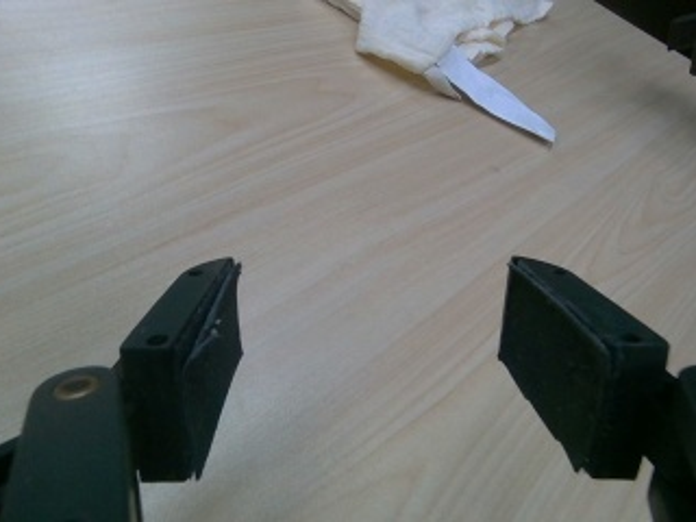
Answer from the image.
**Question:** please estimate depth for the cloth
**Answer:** 330 millimetres.

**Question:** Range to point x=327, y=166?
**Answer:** 239 millimetres.

